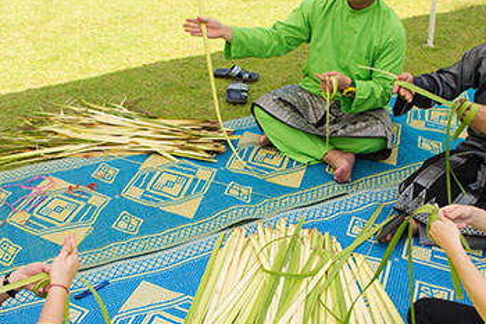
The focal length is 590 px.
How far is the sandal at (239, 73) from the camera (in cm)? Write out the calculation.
Endpoints: (213, 69), (259, 77)
Physical size ≈ 37.8 cm
Size in the image = sqrt((259 - 213)^2 + (77 - 69)^2) = 47 px
Depth = focal length * physical size / size in the image = 590 * 37.8 / 47 = 474.5 cm
